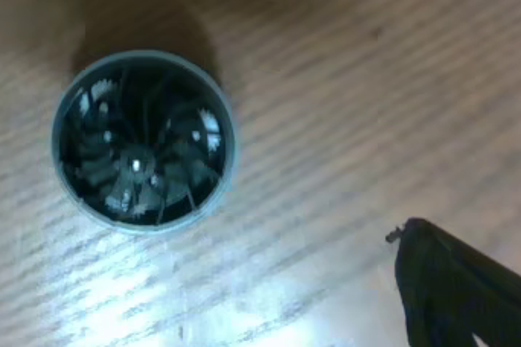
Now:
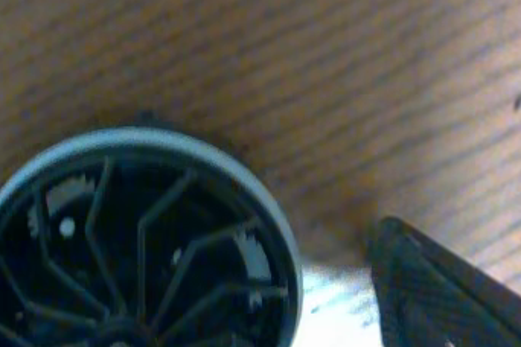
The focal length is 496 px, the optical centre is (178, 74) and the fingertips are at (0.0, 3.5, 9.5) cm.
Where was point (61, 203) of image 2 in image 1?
[98, 94]
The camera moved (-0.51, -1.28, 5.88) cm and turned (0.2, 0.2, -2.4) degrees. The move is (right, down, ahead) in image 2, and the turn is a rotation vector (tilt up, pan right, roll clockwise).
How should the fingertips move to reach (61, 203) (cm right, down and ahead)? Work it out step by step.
Match in image 1: (98, 94)
Lens distortion: small
Corrected for the turn = (98, 94) rotated by (-0.2, -0.2, 2.4) degrees = (95, 92)
Disparity in y = 92 - 203 = -111 px
Pixels from centre = 92 - 74 = 18 px
Depth = (focal length * move down - pixels from centre * move ahead) / disparity = (496 * (-1.28) - 18 * 5.88) / (-111) = (-634.88 - 105.84) / (-111) = -740.72 / (-111) = 6.7 cm
Right of the camera = (x - centre x) * depth / focal length = (61 - 178) * 6.7 / 496 = -1.6 cm
Down from the camera = (y - centre y) * depth / focal length = (203 - 74) * 6.7 / 496 = 1.7 cm
From the fingertips = (right, down, depth) - fingertips = (-1.6, 1.7, 6.7) - (0.0, 3.5, 9.5) = (-1.6, -1.8, -2.8) cm
Between the fingers? no
